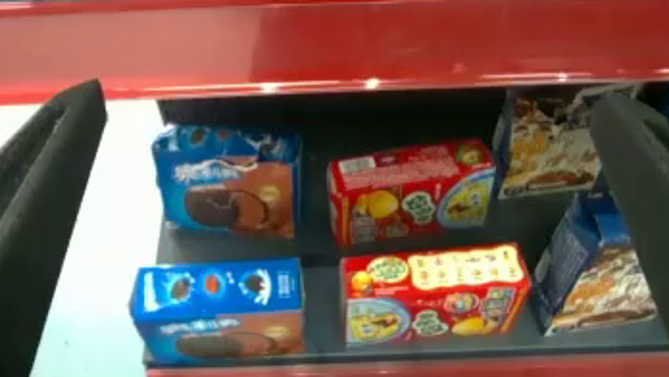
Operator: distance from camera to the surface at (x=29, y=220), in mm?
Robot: 93mm.
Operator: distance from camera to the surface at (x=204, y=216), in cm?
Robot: 62cm.
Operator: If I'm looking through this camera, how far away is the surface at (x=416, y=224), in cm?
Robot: 62cm.
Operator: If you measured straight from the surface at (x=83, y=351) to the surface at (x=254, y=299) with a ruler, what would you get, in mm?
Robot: 771mm.
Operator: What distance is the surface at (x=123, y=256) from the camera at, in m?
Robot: 1.25m.
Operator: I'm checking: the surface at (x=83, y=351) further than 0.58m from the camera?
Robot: Yes.
